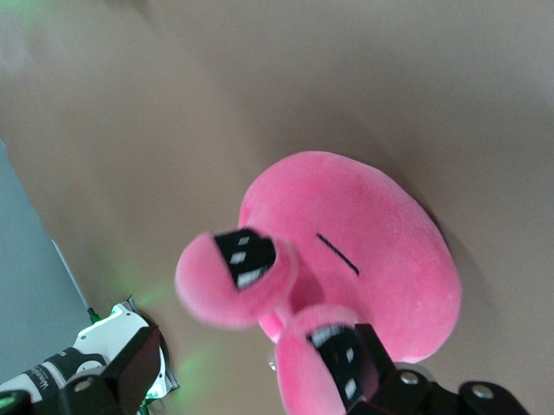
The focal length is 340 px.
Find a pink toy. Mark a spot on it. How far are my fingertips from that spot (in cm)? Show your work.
Where the fingertips would meet: pixel (257, 330), depth ≈ 16.4 cm
Pink toy: pixel (331, 251), depth ≈ 21.1 cm
Ahead = object depth - fingertip depth = 21.1 - 16.4 = 4.7 cm
Right of the fingertips ≈ 4.4 cm
Down from the fingertips ≈ -3.3 cm
Distance = sqrt(ahead^2 + right^2 + down^2) = sqrt(4.7^2 + 4.4^2 + (-3.3)^2) = 7.2 cm
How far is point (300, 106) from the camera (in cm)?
33.3
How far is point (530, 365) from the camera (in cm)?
26.0
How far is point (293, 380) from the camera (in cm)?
15.7
